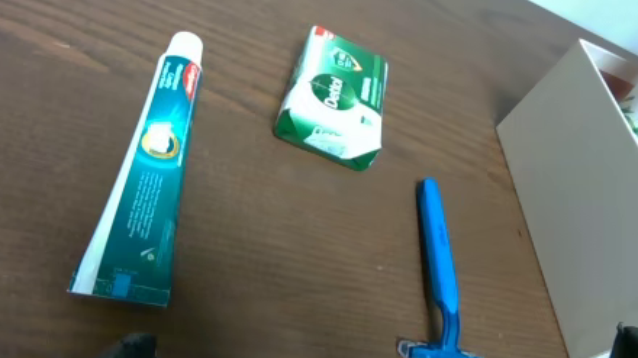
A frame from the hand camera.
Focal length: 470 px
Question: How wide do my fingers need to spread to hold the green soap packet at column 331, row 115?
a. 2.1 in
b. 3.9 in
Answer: a

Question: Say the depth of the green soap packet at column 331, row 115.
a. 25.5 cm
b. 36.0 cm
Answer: a

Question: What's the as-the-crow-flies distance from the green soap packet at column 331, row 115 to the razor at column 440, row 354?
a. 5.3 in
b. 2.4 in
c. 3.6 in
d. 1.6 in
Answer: a

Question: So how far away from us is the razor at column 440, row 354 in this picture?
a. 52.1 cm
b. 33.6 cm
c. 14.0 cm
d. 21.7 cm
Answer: d

